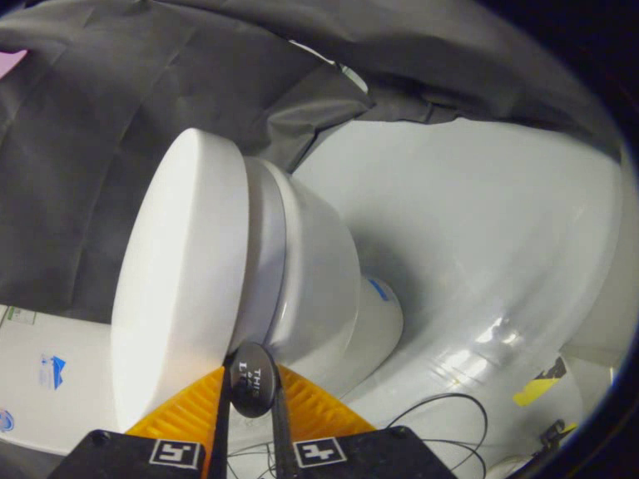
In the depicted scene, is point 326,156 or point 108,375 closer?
point 108,375

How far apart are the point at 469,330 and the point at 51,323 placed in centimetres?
83.9

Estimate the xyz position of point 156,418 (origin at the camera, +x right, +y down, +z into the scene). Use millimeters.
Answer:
(-61, 84, 69)

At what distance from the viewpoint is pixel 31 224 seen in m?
0.474

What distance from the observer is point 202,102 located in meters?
0.699

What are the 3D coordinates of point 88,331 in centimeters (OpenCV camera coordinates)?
(-47.5, 21.8, 37.3)

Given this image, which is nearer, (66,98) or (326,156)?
(66,98)

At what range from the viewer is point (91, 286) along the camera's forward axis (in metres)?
0.738

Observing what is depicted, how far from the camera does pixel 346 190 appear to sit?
811mm

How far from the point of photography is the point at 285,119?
88.0 cm

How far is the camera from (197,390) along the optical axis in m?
0.102

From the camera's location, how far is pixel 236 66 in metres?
0.639

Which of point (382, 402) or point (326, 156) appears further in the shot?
point (326, 156)

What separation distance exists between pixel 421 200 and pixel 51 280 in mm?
1238

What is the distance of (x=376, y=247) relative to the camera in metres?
0.644

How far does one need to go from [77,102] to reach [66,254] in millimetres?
618

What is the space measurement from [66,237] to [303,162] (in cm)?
95.3

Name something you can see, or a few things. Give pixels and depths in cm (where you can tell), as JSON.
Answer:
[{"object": "tank", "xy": [38, 376]}, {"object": "glossy white floor", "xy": [463, 234], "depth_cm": 51.2}, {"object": "closed toilet lid", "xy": [180, 268]}]
